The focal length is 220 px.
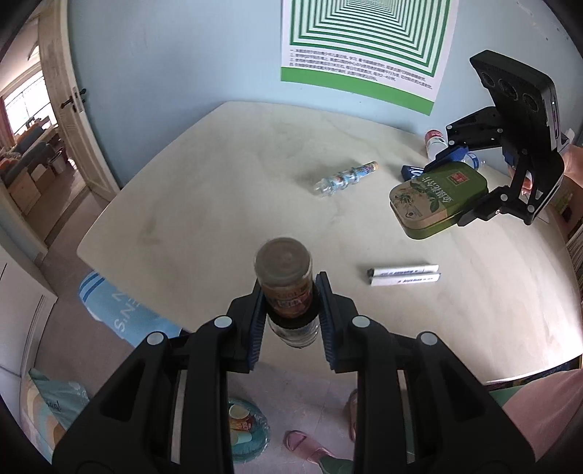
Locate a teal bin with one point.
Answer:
[248,426]

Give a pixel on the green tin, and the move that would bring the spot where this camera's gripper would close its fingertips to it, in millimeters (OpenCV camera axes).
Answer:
[436, 197], offset (122, -61, 29)

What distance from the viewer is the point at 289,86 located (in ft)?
2.04

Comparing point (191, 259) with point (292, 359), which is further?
point (191, 259)

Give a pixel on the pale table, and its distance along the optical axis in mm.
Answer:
[237,182], 400 mm

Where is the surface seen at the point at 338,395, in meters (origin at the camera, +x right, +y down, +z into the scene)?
(0.196, 0.708, 0.743)

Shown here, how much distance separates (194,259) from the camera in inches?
11.66

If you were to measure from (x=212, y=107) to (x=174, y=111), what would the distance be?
21.8 centimetres

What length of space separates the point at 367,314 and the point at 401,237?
146 mm

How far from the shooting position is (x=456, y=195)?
14.9cm

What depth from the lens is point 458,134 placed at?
17.7 centimetres

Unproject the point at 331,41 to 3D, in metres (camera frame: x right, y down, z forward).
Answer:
(0.113, -0.535, 0.472)

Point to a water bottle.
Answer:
(433,141)

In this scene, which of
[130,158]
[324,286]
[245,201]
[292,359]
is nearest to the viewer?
[324,286]

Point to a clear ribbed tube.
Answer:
[284, 263]

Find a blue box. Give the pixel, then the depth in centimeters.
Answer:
(409,171), 41.8 centimeters

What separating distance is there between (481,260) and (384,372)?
41.6 cm

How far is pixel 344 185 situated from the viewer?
384 mm

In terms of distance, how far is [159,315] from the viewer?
241 millimetres

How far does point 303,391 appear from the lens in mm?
759

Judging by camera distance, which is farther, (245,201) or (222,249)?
(245,201)

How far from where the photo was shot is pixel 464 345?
0.712 ft

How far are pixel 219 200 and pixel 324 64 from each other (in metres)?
0.52
